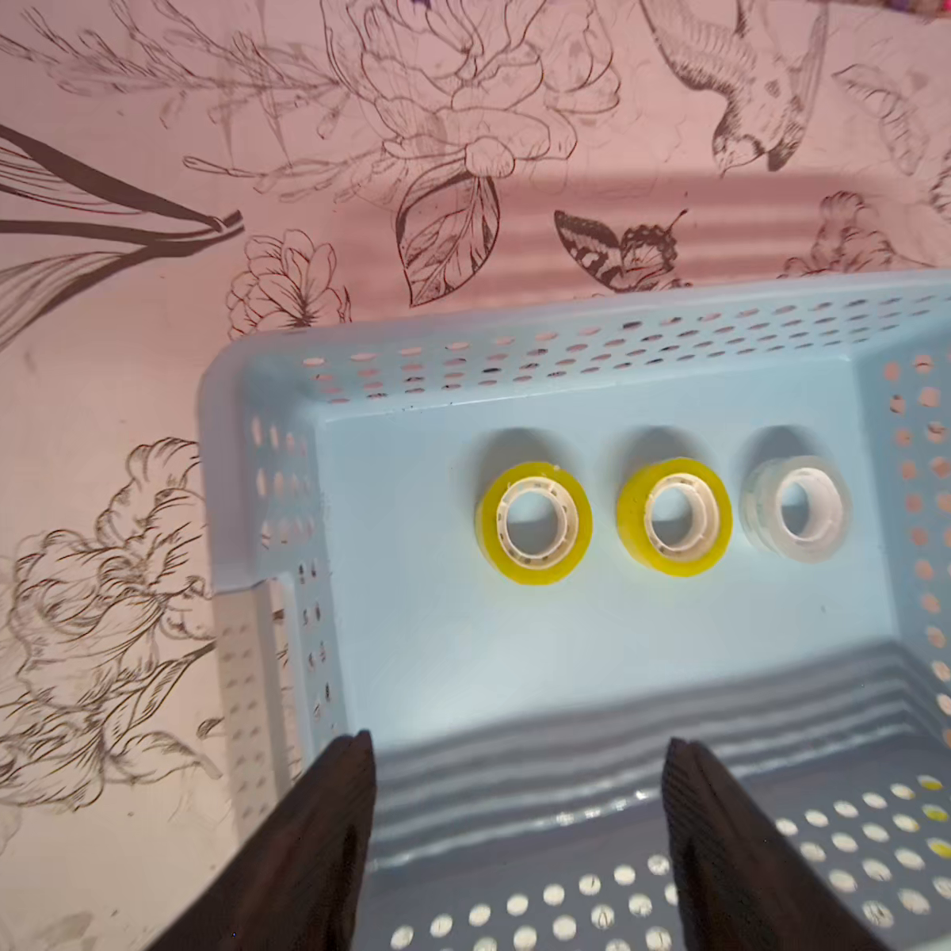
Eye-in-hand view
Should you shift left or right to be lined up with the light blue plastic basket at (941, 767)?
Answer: right
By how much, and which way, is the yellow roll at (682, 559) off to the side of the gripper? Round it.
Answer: right: 7 cm
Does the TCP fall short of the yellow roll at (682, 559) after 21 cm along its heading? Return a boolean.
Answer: false
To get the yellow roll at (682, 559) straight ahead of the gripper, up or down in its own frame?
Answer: down
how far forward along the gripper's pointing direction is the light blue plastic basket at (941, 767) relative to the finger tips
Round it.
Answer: 10 cm
